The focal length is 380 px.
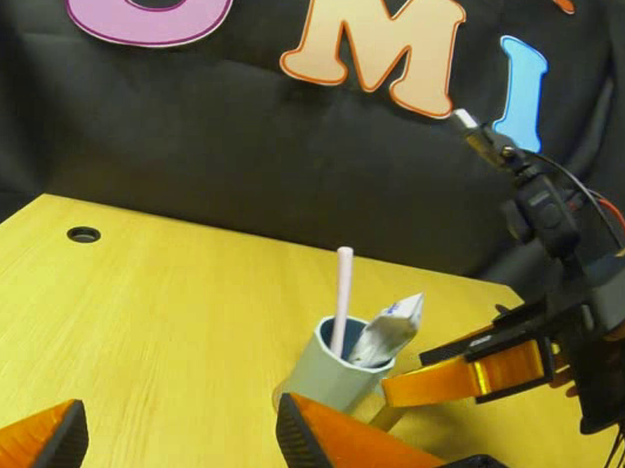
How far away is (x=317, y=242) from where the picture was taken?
725mm

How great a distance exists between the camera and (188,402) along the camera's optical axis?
0.949 ft

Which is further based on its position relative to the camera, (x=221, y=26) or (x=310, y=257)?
(x=310, y=257)

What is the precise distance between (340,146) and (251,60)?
0.720 feet

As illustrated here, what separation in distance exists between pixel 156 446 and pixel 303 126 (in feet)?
1.809

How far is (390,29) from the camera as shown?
0.571 meters

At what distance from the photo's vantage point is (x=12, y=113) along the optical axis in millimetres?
421

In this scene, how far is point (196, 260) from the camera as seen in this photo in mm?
541

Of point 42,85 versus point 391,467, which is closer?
point 391,467

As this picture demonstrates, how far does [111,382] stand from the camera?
26.9 centimetres

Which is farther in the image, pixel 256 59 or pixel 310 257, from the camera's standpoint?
pixel 310 257

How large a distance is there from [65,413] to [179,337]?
0.279 metres

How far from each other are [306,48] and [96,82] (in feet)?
1.097

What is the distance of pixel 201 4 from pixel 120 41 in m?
0.139

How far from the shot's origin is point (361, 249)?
29.81 inches

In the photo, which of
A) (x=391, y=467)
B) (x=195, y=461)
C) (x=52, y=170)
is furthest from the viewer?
(x=52, y=170)

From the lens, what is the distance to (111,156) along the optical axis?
528 mm

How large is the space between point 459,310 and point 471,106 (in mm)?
439

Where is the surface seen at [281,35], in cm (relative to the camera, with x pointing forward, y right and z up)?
(51.9, -2.3, 35.2)

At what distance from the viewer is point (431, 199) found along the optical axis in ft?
2.448

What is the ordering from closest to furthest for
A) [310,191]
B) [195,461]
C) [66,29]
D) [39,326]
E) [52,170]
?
[195,461]
[39,326]
[66,29]
[52,170]
[310,191]

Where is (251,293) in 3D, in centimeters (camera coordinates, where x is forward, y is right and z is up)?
(51.0, -8.2, -9.4)

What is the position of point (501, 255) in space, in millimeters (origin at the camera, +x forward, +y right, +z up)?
(880, 494, -52)
